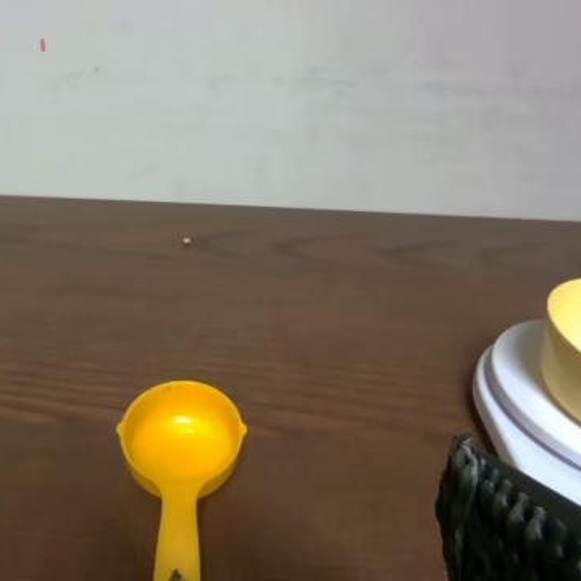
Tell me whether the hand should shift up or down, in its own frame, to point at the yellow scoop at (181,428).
Down.
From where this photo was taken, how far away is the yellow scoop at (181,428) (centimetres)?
30.0 centimeters.
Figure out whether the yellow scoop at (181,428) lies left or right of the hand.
Left.
